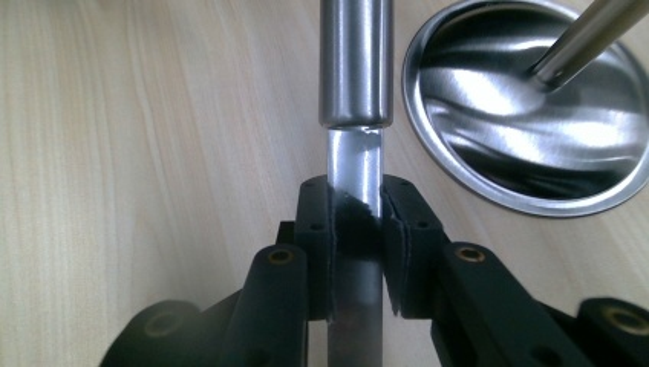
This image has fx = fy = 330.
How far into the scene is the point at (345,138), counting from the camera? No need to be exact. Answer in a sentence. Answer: From the lens, the point at (345,138) is about 0.09 m away.
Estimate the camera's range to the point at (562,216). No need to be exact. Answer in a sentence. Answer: From the lens, the point at (562,216) is about 0.17 m away.
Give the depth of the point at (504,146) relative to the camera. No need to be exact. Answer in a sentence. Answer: Measured from the camera, the point at (504,146) is 0.18 m away.
